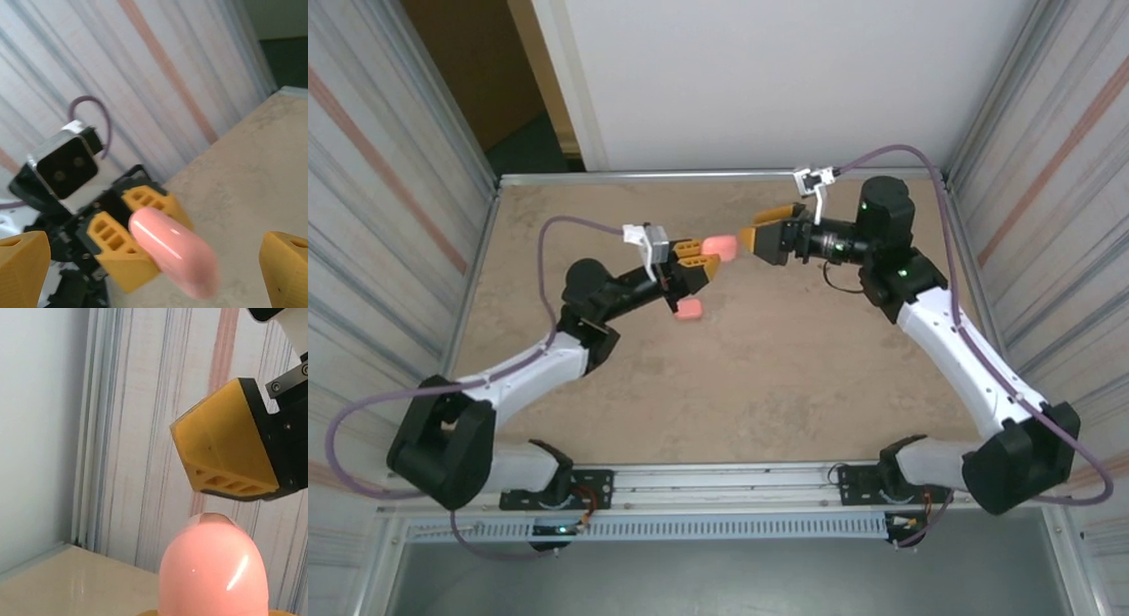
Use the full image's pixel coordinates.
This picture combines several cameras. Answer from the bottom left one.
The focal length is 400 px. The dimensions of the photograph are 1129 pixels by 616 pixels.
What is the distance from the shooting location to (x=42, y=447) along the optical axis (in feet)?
2.774

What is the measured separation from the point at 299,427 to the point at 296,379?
0.026 metres

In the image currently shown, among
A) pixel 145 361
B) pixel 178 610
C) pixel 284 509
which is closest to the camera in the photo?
pixel 178 610

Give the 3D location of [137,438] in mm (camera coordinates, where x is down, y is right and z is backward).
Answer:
(-46, -31, -821)

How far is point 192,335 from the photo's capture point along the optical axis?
0.743 metres

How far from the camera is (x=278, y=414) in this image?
20.4cm

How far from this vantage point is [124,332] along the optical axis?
0.804 meters

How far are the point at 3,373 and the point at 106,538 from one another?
38.6 centimetres

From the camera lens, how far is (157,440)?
80.1 centimetres

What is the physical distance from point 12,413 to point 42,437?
3.70 inches

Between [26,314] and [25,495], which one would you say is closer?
[26,314]

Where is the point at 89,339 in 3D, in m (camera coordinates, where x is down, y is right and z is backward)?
(-0.239, -0.123, -0.819)

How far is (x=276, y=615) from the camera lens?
0.081 metres

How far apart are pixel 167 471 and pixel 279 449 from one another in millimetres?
602

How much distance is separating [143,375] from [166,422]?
100 millimetres

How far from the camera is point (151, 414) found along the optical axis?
80.1cm

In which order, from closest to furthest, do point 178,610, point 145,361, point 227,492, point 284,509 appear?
point 178,610 → point 227,492 → point 284,509 → point 145,361

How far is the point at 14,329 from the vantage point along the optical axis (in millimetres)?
721

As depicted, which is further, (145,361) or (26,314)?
(145,361)

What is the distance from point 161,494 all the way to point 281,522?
0.248m

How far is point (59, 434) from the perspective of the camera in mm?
879

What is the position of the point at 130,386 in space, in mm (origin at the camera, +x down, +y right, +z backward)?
(-148, -44, -813)

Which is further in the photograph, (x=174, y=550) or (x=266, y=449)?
(x=266, y=449)
